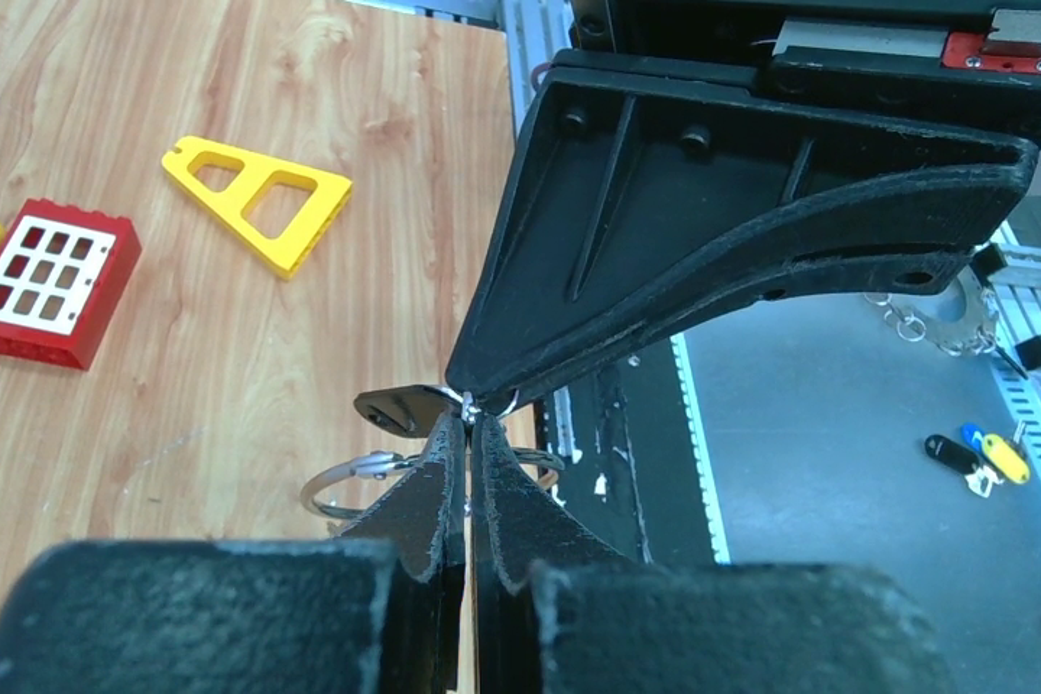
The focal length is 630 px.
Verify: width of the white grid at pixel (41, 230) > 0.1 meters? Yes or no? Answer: No
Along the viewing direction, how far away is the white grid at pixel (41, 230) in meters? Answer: 0.387 meters
